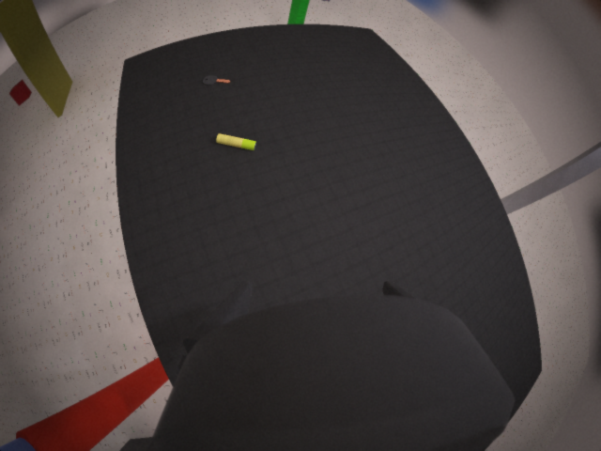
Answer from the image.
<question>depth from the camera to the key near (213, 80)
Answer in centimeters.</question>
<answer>26.4 cm</answer>
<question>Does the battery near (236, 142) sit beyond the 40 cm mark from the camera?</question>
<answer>No</answer>
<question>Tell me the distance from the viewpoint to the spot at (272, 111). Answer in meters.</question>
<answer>0.266 m</answer>
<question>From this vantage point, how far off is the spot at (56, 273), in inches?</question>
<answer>28.1 in</answer>
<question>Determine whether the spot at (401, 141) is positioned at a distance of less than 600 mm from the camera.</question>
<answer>Yes</answer>
